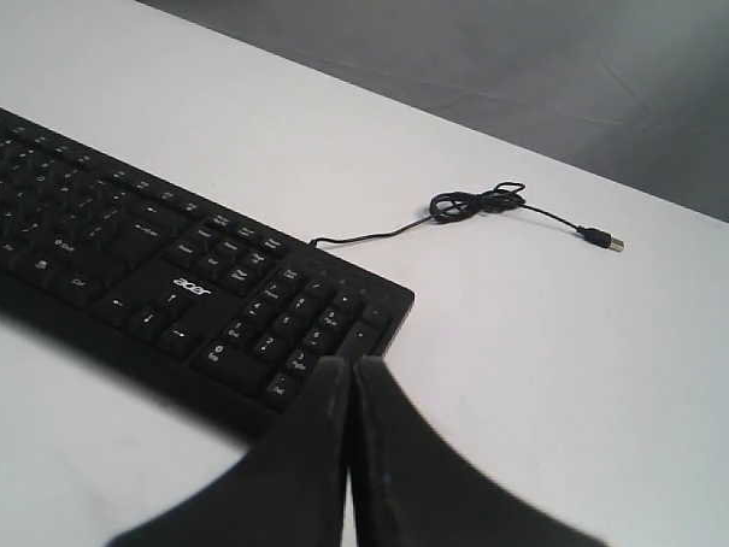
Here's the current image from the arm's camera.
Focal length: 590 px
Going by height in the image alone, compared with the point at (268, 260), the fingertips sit lower.
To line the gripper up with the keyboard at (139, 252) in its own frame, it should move 11.8 centimeters to the left and 4.1 centimeters down.
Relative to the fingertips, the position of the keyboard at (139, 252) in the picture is higher.
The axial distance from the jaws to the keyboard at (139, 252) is 22.9 centimeters.
